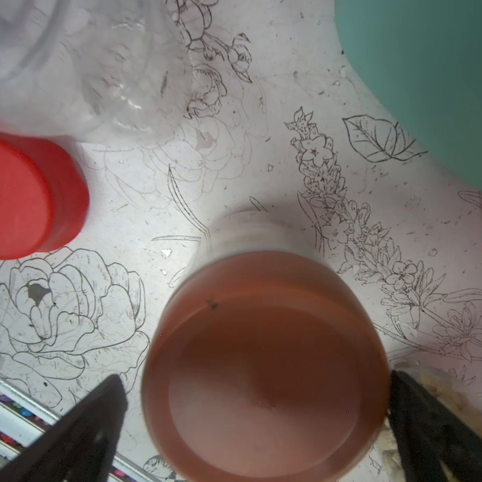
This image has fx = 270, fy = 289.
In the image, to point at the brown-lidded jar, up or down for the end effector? up
